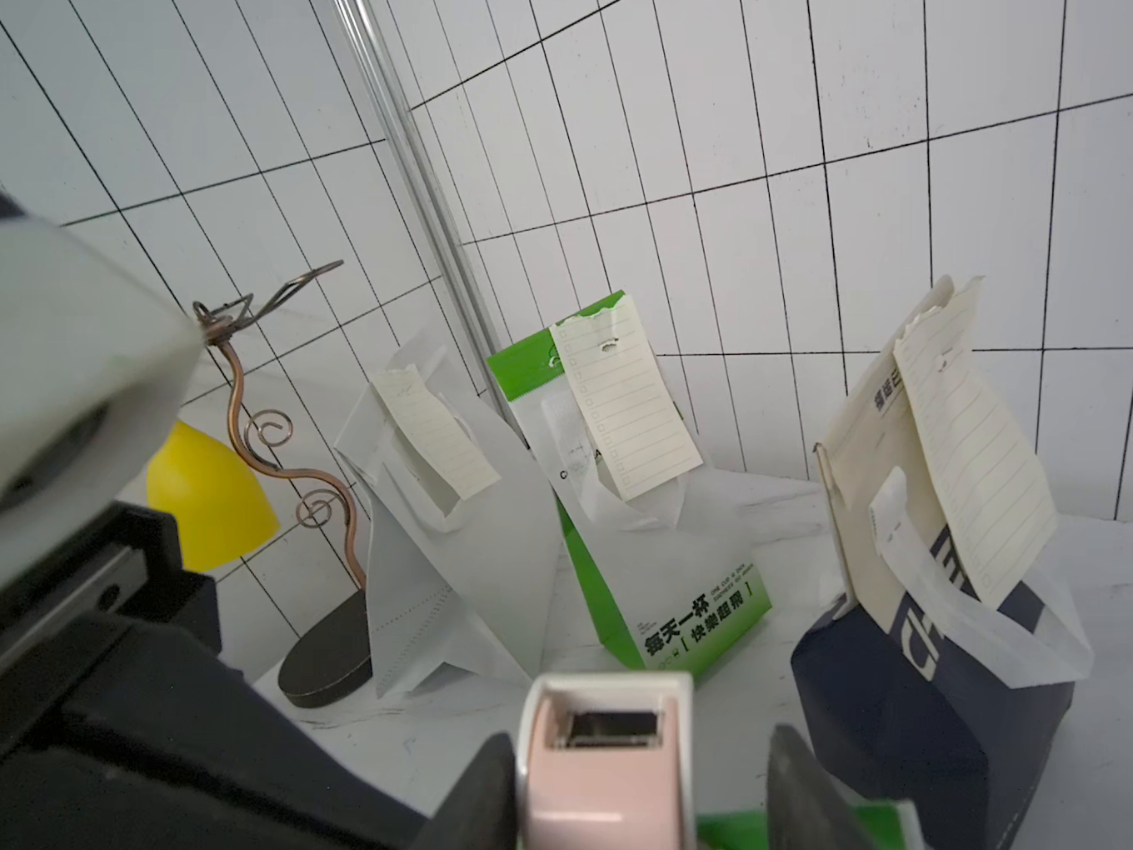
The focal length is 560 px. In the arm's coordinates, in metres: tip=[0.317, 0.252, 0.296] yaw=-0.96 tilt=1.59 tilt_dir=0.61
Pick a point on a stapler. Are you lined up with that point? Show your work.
Stapler: pixel (603, 807)
Where the gripper would land if lowered straight down: (640, 760)
Gap right in the picture ~ -0.004 m
Gap up in the picture ~ -0.009 m
Picture right, in the arm's axes = (cos(yaw), sin(yaw)) = (cos(-0.96), sin(-0.96)) = (0.574, -0.819)
Picture up, in the arm's axes = (-sin(yaw), cos(yaw)) = (0.819, 0.574)
Move = gap right * picture right + gap up * picture up = -0.004 * (0.574, -0.819) + (-0.009) * (0.819, 0.574) = (-0.010, -0.002) m
New position = tip + move = (0.317, 0.252) + (-0.010, -0.002) = (0.307, 0.250) m
Length of the move = sqrt((-0.010)**2 + (-0.002)**2) = 0.010 m
Lined up (within 0.02 m)? 0.010 < 0.02, so yes
